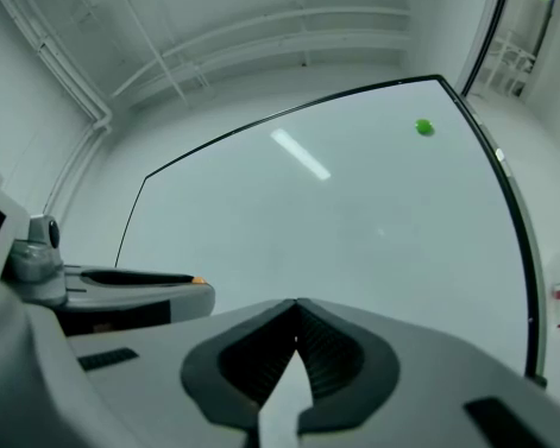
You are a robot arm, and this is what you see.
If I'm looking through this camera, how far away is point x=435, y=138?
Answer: around 208 mm
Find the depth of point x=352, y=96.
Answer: around 321 mm
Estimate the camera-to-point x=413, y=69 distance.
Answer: around 1093 mm
